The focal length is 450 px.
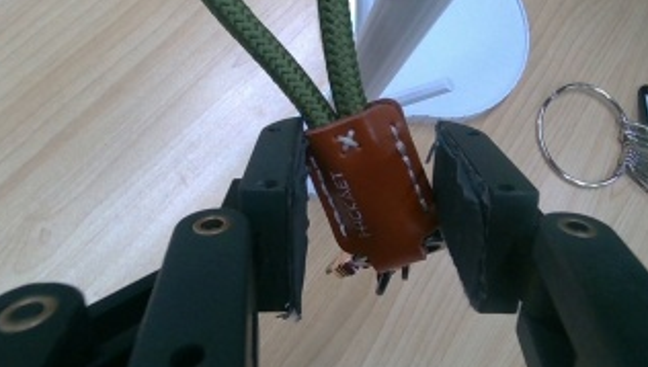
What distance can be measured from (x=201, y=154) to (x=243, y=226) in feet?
0.74

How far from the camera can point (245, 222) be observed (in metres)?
0.08

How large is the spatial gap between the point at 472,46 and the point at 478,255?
0.29 meters

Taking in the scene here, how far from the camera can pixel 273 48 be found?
10.1 centimetres

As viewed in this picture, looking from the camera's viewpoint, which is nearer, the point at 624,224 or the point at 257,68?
the point at 257,68

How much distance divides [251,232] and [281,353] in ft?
0.74

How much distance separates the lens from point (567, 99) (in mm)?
358

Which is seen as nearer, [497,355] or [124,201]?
[124,201]

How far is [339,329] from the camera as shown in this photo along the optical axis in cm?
28.7

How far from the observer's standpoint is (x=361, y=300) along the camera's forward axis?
0.29m

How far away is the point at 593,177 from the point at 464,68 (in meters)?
0.14

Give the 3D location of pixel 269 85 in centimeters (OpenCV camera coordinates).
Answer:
(-3.8, -6.9, 30.8)

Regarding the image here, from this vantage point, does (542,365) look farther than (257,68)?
No

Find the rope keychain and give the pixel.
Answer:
(368, 183)

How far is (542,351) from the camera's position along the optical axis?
7.3cm

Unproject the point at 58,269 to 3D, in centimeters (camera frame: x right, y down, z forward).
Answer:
(-15.3, 4.9, 26.3)

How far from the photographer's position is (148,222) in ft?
0.91

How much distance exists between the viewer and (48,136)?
275mm
